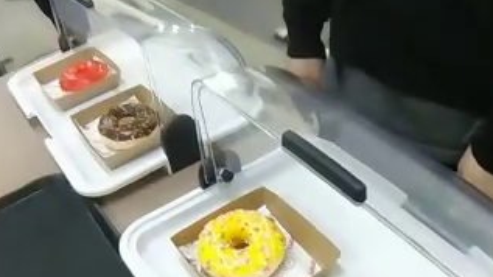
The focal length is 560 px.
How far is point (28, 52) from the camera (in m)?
3.102
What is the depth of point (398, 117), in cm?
74.4
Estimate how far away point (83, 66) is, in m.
0.979
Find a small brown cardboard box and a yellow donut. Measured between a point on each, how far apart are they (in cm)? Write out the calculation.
Small brown cardboard box: pixel (300, 229), depth ~ 60.2 cm
Yellow donut: pixel (241, 245), depth ~ 61.3 cm
Offset across the image ~ 6.6 cm
Depth offset = 61.3 - 60.2 = 1.1 cm
Distance = sqrt(offset across the image**2 + depth offset**2) = sqrt(6.6**2 + 1.1**2) = 6.7 cm
